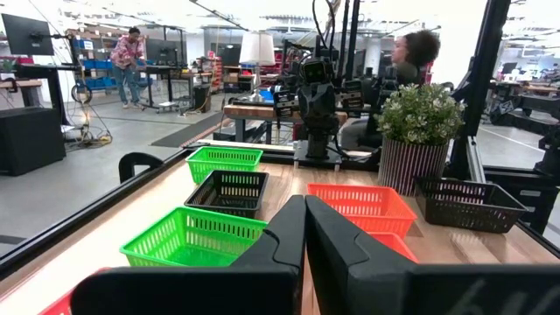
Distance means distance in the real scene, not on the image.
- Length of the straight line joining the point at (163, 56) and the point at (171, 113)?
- 101.7 centimeters
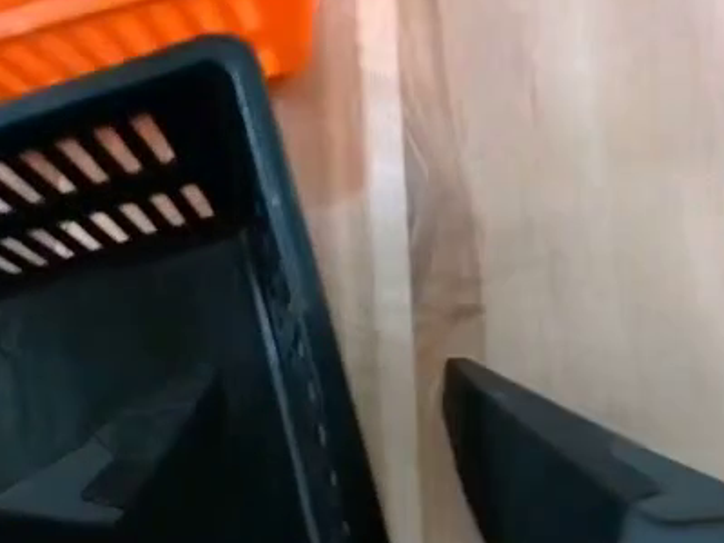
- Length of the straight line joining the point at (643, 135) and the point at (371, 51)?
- 6.9 centimeters
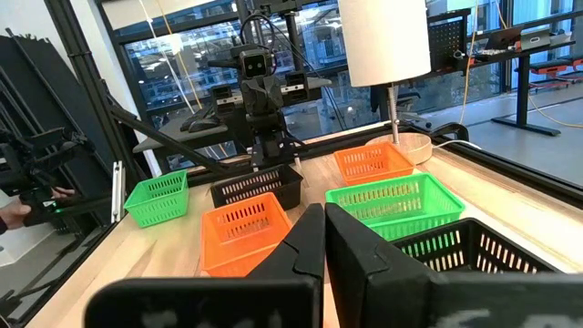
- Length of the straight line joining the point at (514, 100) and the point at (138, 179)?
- 416.5 centimeters
